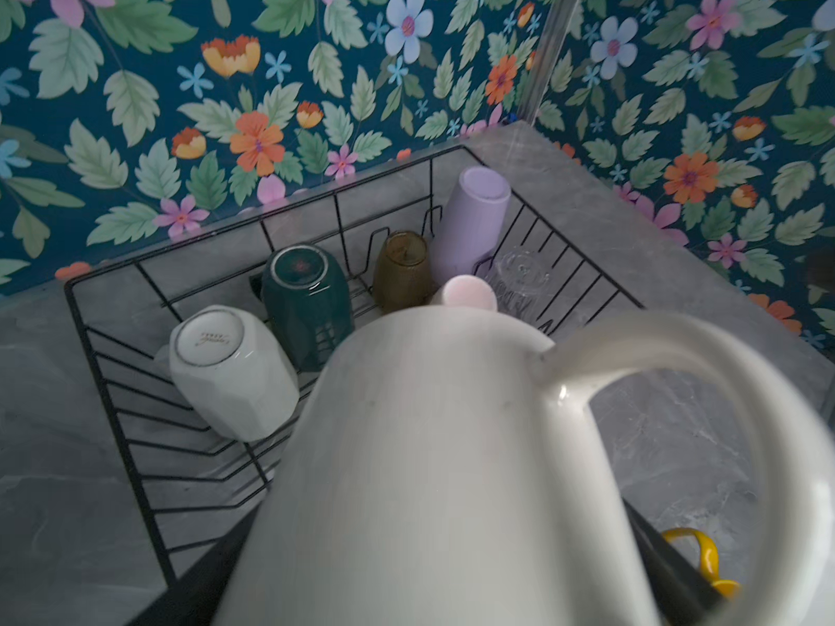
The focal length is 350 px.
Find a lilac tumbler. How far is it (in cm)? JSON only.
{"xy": [470, 225], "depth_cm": 39.0}
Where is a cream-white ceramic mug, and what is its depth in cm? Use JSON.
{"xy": [474, 426], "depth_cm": 6.4}
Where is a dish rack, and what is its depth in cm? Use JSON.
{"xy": [199, 477], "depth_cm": 33.1}
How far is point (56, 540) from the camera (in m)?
0.29
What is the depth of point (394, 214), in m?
0.56
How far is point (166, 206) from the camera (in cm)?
45.7
